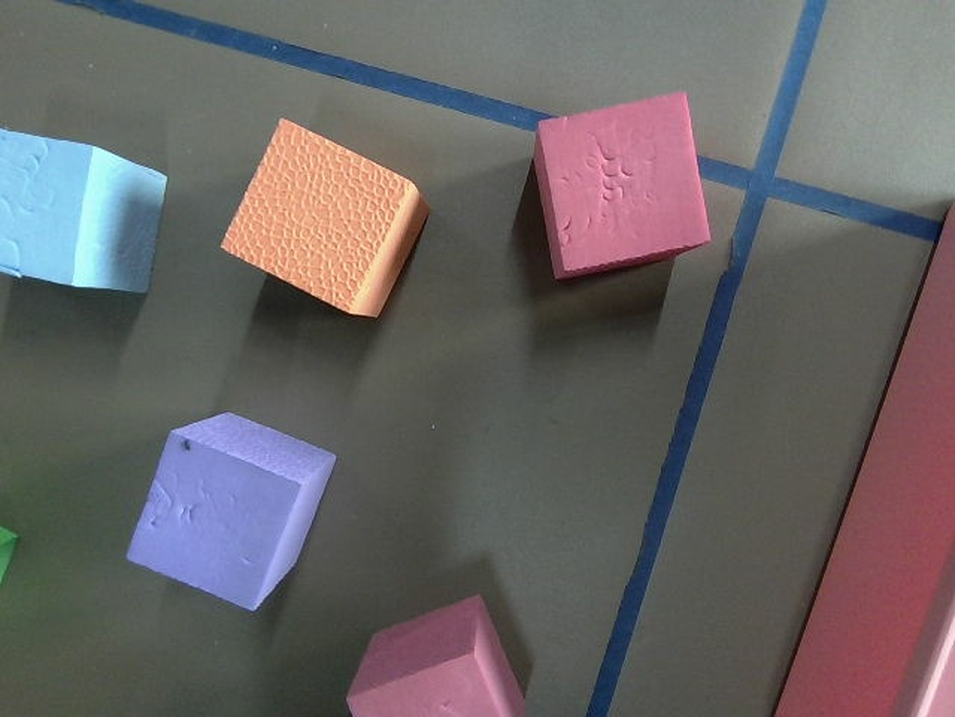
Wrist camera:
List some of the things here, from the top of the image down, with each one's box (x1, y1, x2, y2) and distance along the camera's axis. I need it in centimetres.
1. pink foam block: [534, 93, 710, 279], 27.9 cm
2. orange foam block: [222, 120, 428, 317], 28.3 cm
3. light blue foam block: [0, 128, 166, 293], 28.9 cm
4. pink foam block: [776, 212, 955, 717], 27.6 cm
5. purple foam block: [127, 414, 336, 609], 29.1 cm
6. green block: [0, 527, 18, 583], 34.7 cm
7. pink foam block: [348, 596, 525, 717], 29.2 cm

